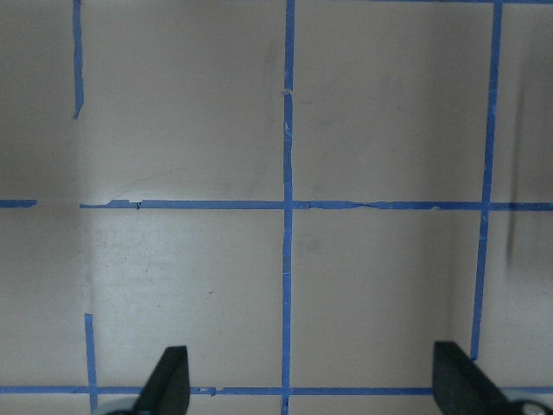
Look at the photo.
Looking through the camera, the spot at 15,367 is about 50.3 cm away.
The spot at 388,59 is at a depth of 45.9 cm.
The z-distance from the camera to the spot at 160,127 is 46.7 cm.
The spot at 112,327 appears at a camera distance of 49.7 cm.
